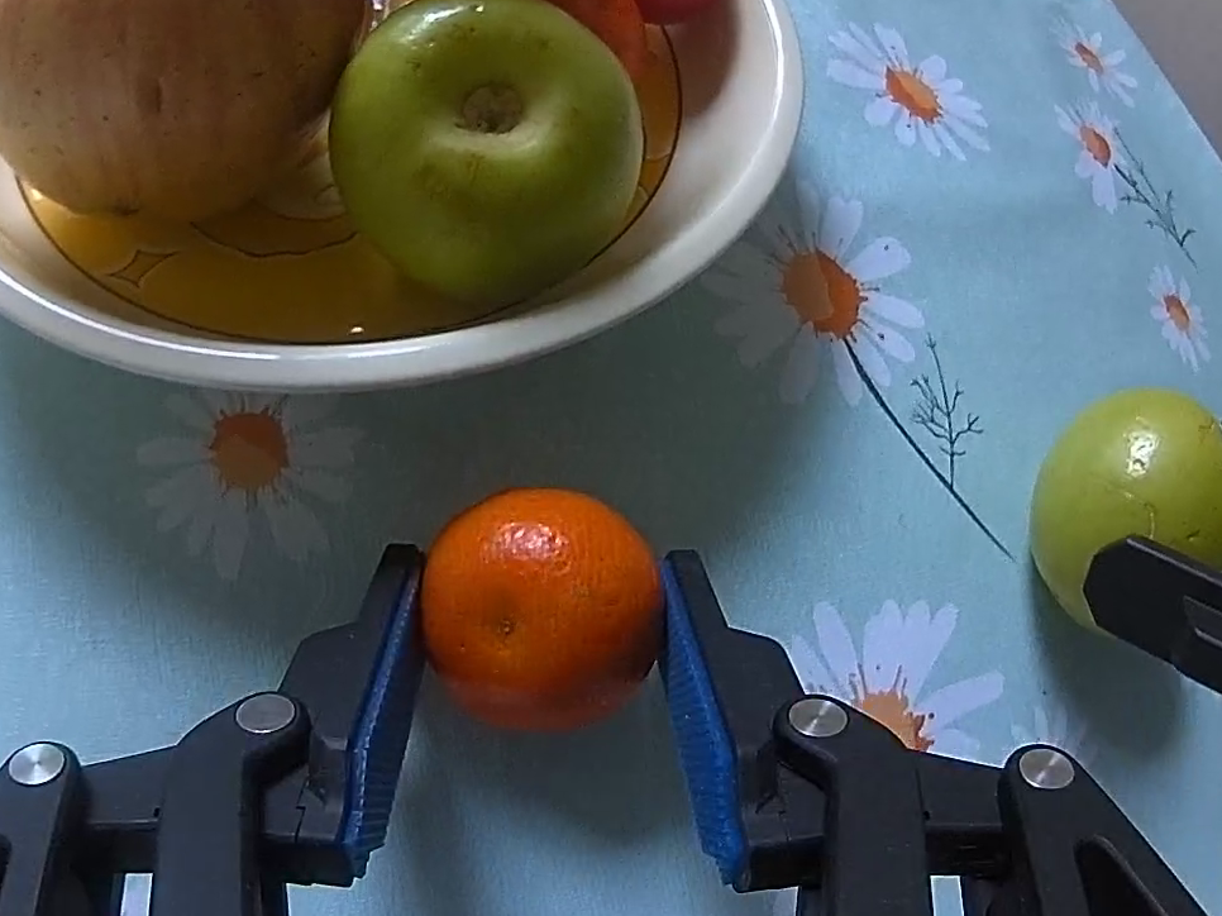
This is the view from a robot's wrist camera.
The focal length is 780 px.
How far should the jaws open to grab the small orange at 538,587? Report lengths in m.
~0.033 meters
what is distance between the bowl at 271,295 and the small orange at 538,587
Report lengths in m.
~0.074 meters
